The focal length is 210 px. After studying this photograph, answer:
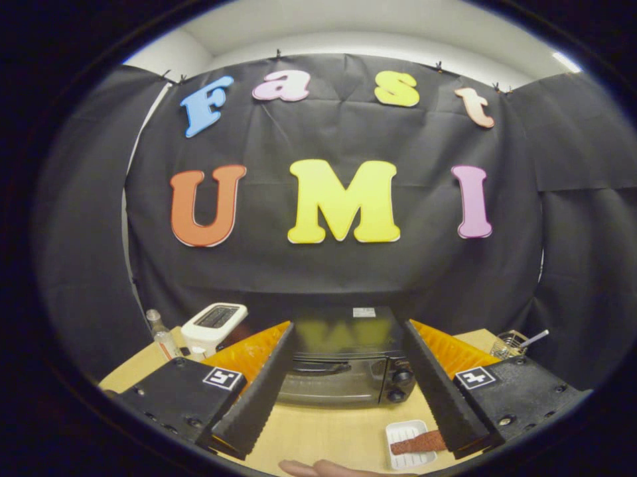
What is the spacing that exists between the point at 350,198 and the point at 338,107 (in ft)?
1.36

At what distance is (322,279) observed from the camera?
0.64 m

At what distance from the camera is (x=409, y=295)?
2.046ft

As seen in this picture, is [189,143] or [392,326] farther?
[189,143]

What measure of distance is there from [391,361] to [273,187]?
61.9 cm

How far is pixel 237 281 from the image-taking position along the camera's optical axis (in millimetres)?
651

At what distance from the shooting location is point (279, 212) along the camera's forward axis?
0.66 m

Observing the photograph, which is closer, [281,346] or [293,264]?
[281,346]

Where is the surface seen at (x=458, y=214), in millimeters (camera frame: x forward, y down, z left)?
(602, -97, -466)

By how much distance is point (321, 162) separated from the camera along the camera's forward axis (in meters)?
0.65

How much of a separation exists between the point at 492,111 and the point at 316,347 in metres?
1.23

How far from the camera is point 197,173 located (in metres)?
0.66

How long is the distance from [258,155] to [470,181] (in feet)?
2.47

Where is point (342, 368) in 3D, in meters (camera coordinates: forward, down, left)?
(0.253, 0.216, -0.025)

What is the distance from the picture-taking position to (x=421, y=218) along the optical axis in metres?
0.62

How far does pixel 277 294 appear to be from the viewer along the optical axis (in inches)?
25.22

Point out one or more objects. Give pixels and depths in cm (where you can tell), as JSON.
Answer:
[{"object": "wooden table", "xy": [319, 434]}, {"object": "clear bottle", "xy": [161, 334]}, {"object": "small white tray", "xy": [400, 434]}, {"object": "white pop-up toaster", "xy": [213, 324], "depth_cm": 41.9}, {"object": "wire basket", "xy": [510, 343]}, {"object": "black toaster oven", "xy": [346, 368], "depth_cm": 25.3}]
